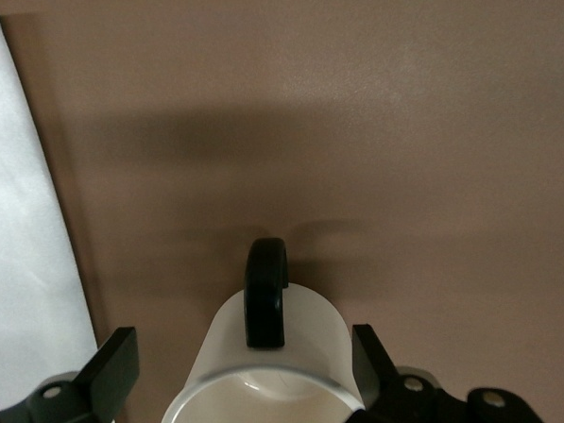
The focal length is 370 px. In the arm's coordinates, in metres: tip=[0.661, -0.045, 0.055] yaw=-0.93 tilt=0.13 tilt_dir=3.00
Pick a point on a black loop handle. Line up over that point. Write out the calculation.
Black loop handle: pixel (267, 293)
Spot straight below the gripper: (245, 330)
Error right in the picture ~ 0.011 m
Error up in the picture ~ 0.023 m
Picture right, in the arm's axes = (cos(yaw), sin(yaw)) = (cos(-0.93), sin(-0.93)) = (0.598, -0.802)
Picture up, in the arm's axes = (-sin(yaw), cos(yaw)) = (0.802, 0.598)
Move = error right * picture right + error up * picture up = 0.011 * (0.598, -0.802) + 0.023 * (0.802, 0.598) = (0.025, 0.005) m
Goal = tip + move = (0.661, -0.045) + (0.025, 0.005) = (0.686, -0.040) m
Length of the move = sqrt(0.025**2 + 0.005**2) = 0.025 m
Lined up to begin with (within 0.02 m)? 0.025 >= 0.02, so no
